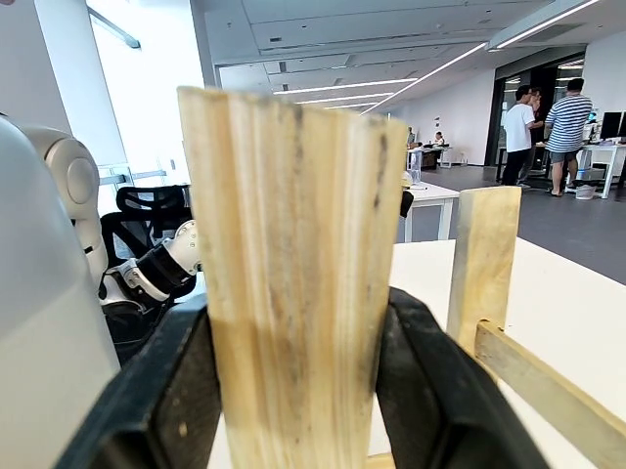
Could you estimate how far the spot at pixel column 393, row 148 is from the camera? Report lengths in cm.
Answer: 6.4 centimetres
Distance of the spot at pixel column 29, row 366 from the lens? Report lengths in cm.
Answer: 15.4 centimetres
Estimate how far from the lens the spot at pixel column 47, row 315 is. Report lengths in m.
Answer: 0.169 metres
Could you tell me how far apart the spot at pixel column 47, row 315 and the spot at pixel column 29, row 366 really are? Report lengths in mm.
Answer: 29 millimetres
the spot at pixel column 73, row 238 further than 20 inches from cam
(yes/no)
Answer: no
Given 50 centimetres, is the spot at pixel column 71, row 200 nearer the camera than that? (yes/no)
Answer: yes
